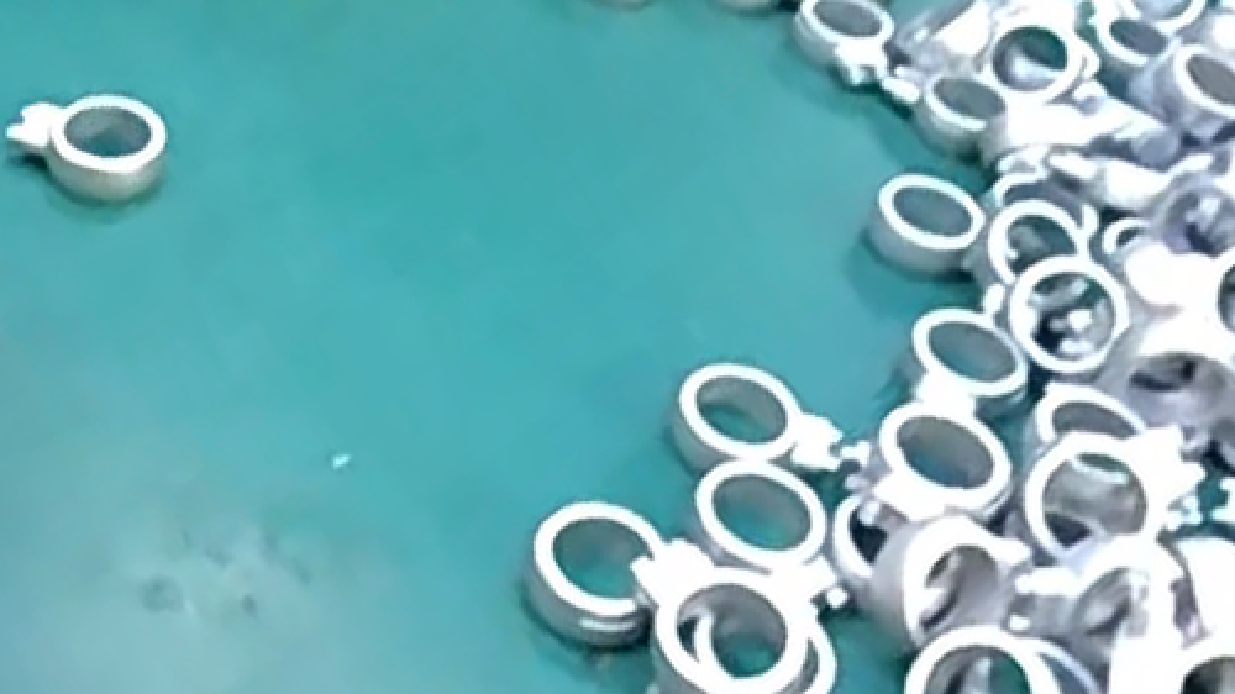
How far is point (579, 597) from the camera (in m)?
0.33
